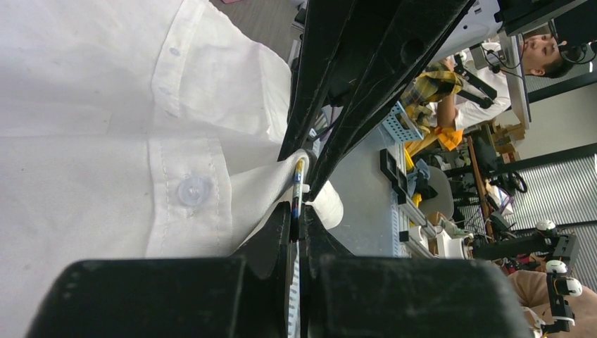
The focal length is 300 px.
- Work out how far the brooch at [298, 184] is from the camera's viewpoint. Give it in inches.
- The brooch at [298, 184] sits about 5.2 in away.
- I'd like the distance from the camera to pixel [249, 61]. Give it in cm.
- Pixel [249, 61] sits about 37.5 cm away.
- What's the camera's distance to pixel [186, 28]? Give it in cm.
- It's 31.0 cm away.
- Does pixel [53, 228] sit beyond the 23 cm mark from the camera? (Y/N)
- N
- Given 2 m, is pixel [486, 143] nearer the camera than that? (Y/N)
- N
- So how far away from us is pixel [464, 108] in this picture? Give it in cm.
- It's 162.9 cm away.
